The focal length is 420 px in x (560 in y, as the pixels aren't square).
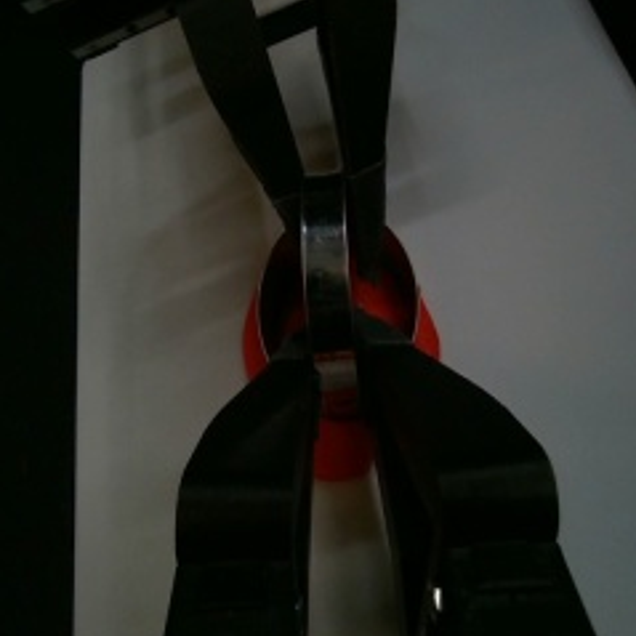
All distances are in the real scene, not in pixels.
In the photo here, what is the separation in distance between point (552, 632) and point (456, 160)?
0.131 meters

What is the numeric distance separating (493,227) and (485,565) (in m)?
0.108

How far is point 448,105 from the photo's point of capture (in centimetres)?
17.0

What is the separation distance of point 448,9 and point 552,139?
6.4cm

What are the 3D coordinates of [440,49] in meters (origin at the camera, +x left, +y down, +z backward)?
(-0.052, -0.086, -0.177)

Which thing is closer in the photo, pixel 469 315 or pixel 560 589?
pixel 560 589

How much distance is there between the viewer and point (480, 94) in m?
0.168

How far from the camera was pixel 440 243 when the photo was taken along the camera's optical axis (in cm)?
15.6

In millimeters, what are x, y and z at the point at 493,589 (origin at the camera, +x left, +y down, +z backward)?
(-28, 33, -67)

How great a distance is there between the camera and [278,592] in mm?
69

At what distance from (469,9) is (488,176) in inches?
2.49

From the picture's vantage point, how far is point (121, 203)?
184mm

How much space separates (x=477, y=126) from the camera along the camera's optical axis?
16.5 cm

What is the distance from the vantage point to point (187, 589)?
0.224 ft

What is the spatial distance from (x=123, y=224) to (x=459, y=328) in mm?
143

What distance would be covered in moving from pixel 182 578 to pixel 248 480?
16 millimetres

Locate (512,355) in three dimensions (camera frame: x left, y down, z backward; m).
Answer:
(-0.066, 0.009, -0.142)

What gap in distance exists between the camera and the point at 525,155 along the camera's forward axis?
15.9 cm

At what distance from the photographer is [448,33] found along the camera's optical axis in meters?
0.178
